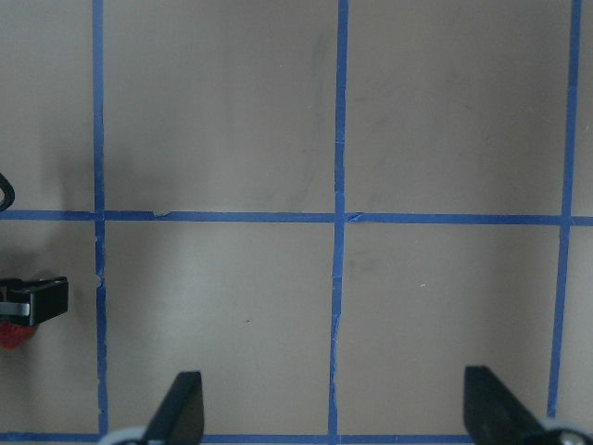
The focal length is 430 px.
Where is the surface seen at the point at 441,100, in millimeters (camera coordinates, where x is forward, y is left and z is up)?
(433, -144, 124)

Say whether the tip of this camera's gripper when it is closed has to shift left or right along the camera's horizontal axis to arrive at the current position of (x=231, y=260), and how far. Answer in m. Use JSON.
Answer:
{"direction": "left", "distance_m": 0.081}

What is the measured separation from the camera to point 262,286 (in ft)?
1.461

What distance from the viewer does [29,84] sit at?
0.423m

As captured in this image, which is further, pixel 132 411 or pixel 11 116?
pixel 132 411

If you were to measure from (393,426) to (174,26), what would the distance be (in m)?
0.470

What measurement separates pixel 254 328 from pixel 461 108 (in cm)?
30.9

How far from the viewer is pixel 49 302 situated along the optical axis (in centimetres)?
36.7

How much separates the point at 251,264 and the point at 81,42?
0.276 meters

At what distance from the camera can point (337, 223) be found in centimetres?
44.2

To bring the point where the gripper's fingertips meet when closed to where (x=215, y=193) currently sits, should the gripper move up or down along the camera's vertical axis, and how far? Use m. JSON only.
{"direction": "up", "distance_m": 0.089}

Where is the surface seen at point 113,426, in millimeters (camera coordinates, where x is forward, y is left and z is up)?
(454, 195, -215)

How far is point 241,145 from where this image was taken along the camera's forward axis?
0.433 m

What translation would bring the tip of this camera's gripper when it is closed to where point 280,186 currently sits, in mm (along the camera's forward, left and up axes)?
(277, 30, 95)

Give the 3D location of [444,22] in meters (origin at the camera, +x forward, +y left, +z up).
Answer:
(0.426, -0.145, 0.200)

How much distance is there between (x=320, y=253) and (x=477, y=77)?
23.8 centimetres

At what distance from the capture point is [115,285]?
1.447 ft

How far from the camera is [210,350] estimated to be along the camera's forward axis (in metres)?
0.450

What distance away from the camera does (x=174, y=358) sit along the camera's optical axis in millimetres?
450

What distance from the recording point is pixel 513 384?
0.460 m

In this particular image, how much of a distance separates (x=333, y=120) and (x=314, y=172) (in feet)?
0.180

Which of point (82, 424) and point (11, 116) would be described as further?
point (82, 424)

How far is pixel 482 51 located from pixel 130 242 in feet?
1.323

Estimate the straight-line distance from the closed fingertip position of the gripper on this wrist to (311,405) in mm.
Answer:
327
